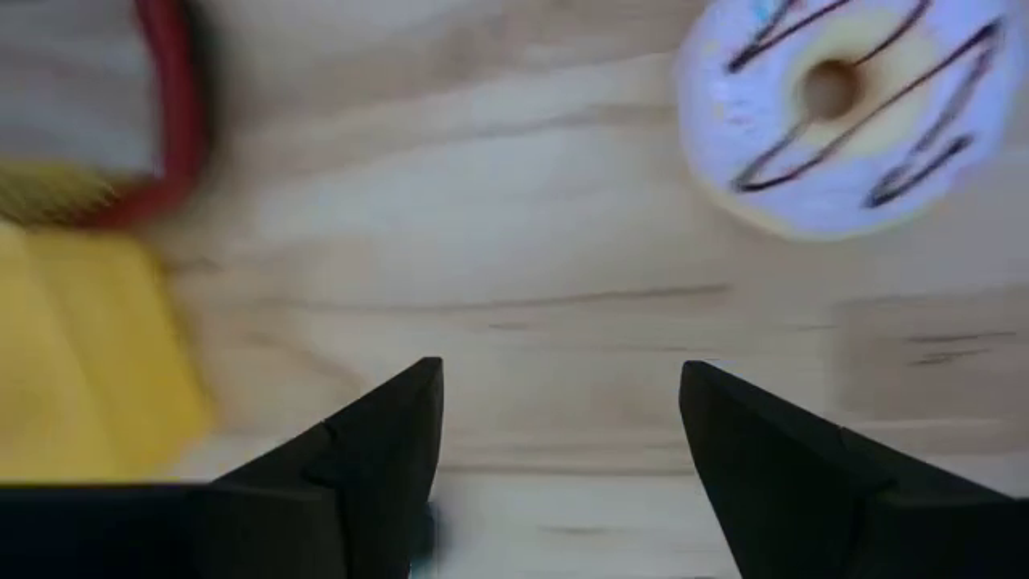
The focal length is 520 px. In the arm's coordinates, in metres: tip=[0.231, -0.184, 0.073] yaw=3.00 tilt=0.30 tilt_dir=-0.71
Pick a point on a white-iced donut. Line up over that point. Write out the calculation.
White-iced donut: pixel (836, 110)
Going straight down, the gripper lands at: (604, 297)
Offset right in the image ~ 0.064 m
Offset up in the image ~ 0.062 m
Image right, in the arm's axes = (cos(yaw), sin(yaw)) = (cos(3.00), sin(3.00)) = (-0.990, 0.141)
Image up, in the arm's axes = (-sin(yaw), cos(yaw)) = (-0.141, -0.990)
Move = offset right * image right + offset up * image up = 0.064 * (-0.990, 0.141) + 0.062 * (-0.141, -0.990) = (-0.072, -0.052) m
New position = tip + move = (0.231, -0.184) + (-0.072, -0.052) = (0.159, -0.236) m
Length of the move = sqrt((-0.072)**2 + (-0.052)**2) = 0.089 m
Lined up before the move (within 0.02 m)? 0.089 >= 0.02, so no
